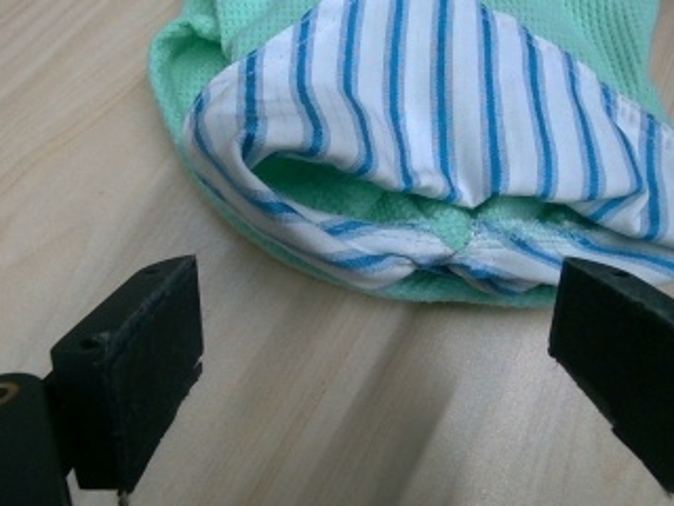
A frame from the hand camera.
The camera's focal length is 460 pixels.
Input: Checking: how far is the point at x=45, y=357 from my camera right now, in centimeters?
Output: 12.8 centimeters.
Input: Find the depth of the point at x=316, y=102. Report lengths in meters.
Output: 0.124 meters.
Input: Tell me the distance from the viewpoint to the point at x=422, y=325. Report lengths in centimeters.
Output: 13.9 centimeters.
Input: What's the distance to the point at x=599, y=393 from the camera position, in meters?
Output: 0.082 meters.
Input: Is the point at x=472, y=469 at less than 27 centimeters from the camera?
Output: Yes.
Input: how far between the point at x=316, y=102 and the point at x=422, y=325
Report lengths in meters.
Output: 0.072 meters.
